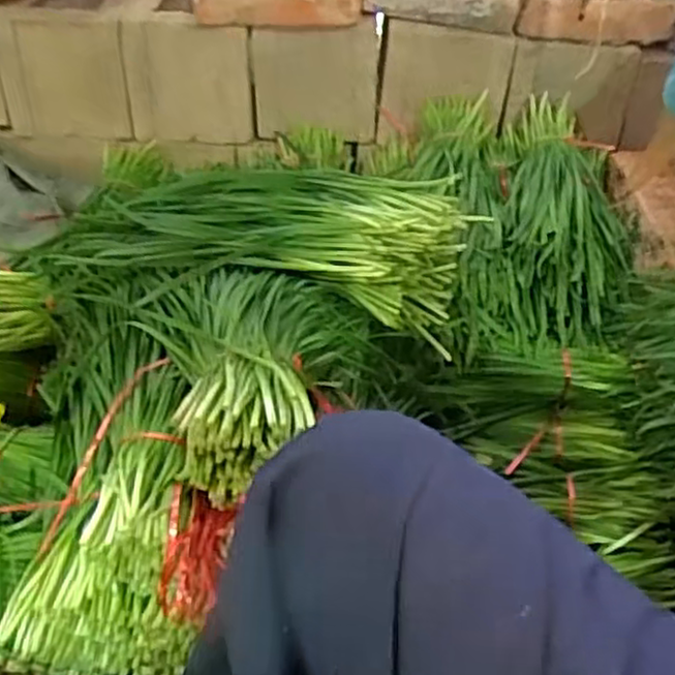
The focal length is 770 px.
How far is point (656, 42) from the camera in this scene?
1.158 metres

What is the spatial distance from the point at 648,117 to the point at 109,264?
848 millimetres

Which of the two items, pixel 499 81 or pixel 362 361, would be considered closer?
pixel 362 361

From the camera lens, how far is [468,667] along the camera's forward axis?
359 mm

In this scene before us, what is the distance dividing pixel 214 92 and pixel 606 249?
2.218 feet

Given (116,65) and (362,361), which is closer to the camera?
(362,361)

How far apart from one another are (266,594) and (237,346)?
26.2cm

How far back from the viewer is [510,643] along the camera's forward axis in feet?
1.180

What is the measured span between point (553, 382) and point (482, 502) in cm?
52.5

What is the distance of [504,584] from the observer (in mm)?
377

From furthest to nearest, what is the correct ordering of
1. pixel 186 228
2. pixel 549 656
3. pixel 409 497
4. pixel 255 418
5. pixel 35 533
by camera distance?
pixel 186 228 → pixel 35 533 → pixel 255 418 → pixel 409 497 → pixel 549 656

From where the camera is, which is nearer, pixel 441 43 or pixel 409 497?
pixel 409 497

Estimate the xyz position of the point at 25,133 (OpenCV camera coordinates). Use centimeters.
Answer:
(-55.5, -36.2, 136.7)

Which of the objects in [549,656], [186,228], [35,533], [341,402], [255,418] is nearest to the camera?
[549,656]

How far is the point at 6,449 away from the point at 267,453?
405 mm

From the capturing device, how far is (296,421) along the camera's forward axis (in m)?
0.590

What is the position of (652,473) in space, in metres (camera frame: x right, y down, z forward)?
(0.349, 0.151, 0.844)

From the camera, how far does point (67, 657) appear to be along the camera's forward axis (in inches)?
26.84

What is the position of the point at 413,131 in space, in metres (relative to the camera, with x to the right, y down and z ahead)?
(0.132, -0.354, 1.311)

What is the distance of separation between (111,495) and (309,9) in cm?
83.8

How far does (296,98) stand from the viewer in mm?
1271

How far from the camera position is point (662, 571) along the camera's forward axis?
0.775 meters

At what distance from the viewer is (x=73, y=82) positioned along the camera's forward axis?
4.018 feet
